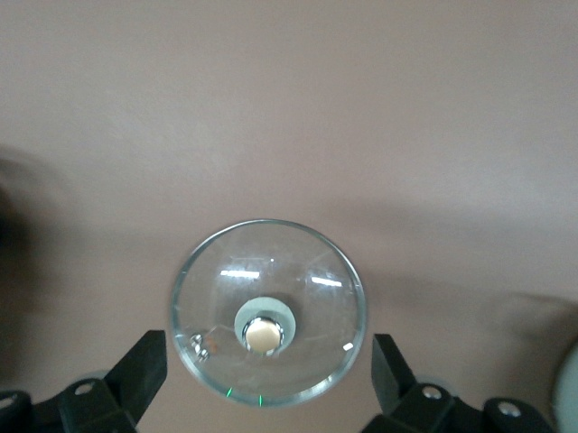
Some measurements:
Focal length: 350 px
distance the spot at pixel column 372, row 163 and the lid at pixel column 268, row 271
[cm] 17.5 centimeters
How far from the camera would you say the spot at pixel column 325, row 71 is? [cm] 39.5 centimeters
Say how far the spot at pixel column 309, row 88 is from the spot at pixel column 148, row 400. [cm] 35.1 centimeters
hey which is further back, the spot at pixel column 309, row 88 or the spot at pixel column 148, row 400 the spot at pixel column 309, row 88
Judge whether the lid at pixel column 268, row 271 lies more than 30 centimeters away from the camera. Yes or no? yes
Checking: how far is the spot at pixel column 78, row 216 from the spot at pixel column 325, row 71? [cm] 33.5 centimeters
How far from the camera would you say the spot at pixel column 385, row 133 is? [cm] 40.2 centimeters
